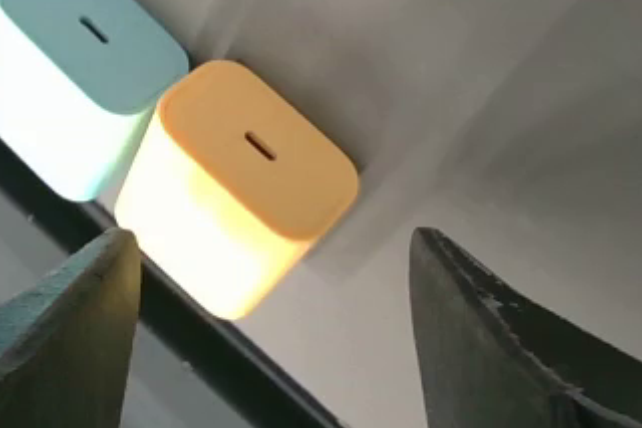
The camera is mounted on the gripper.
Rotate this picture by 180°. Which side is the teal charger located at <77, 63> on relative to the orange charger located at <243, 171>, left or right?
(A) right (B) left
Answer:
A
If the gripper drifted off the orange charger located at <243, 171> and ended up over the teal charger located at <77, 63>, which way did it drift, right or left?
(A) left (B) right
Answer:
A
